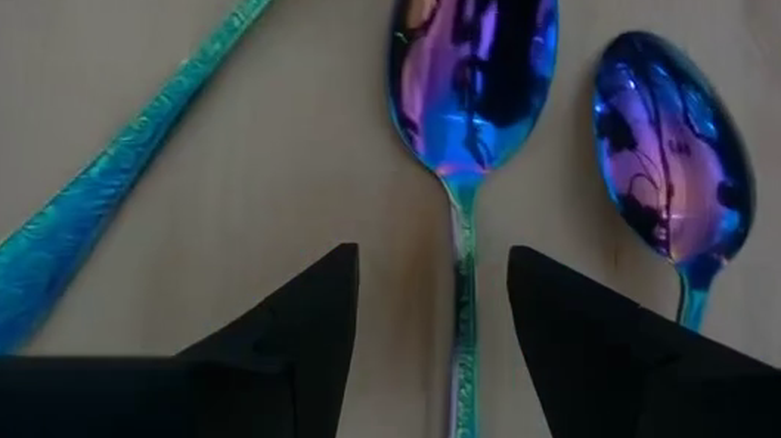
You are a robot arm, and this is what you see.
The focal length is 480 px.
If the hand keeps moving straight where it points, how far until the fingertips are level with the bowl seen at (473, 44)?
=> Around 0.9 in.
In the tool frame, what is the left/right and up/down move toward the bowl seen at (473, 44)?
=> Right 0.3 in, then up 1.9 in.
